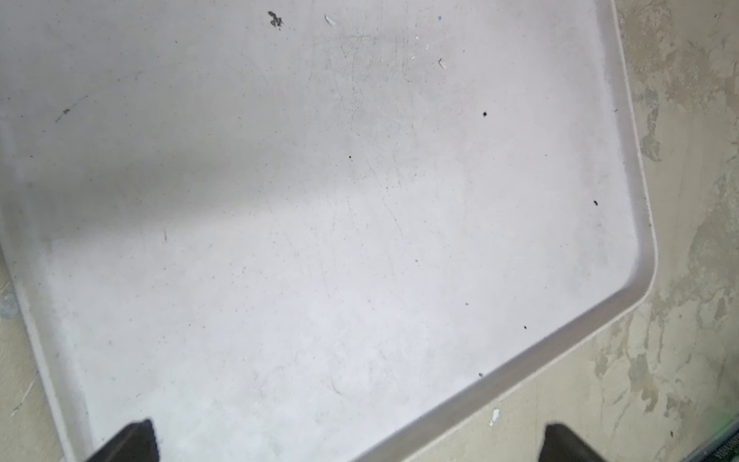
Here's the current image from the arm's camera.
the spot at pixel 642,155 distance from lens: 13.4in.
farther from lens, the spot at pixel 588,410 or the spot at pixel 205,33: The spot at pixel 588,410.
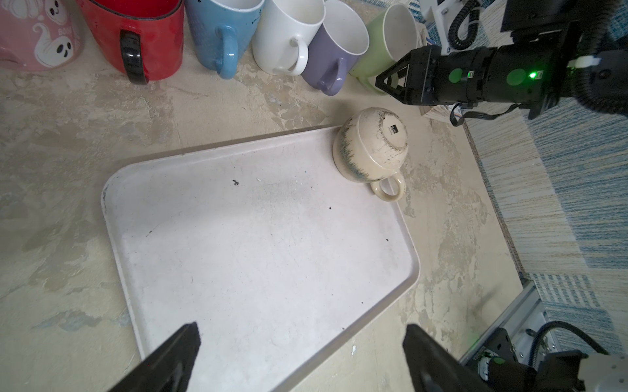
the spot at pixel 427,201 distance from lens: 17.4in.
farther from lens, the spot at pixel 434,350 or the spot at pixel 129,145: The spot at pixel 129,145.
